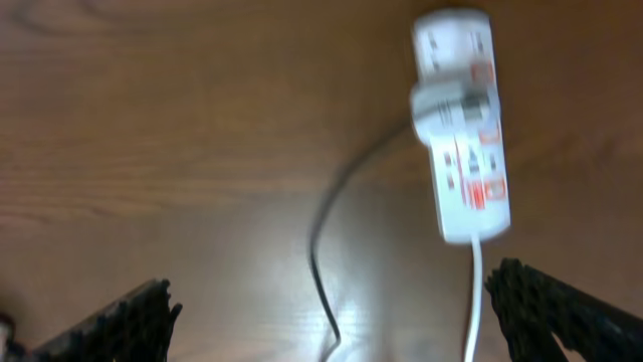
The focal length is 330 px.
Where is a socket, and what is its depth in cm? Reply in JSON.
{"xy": [460, 131], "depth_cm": 26.9}
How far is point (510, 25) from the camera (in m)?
0.306
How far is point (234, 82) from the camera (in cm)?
35.4
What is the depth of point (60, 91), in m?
0.389
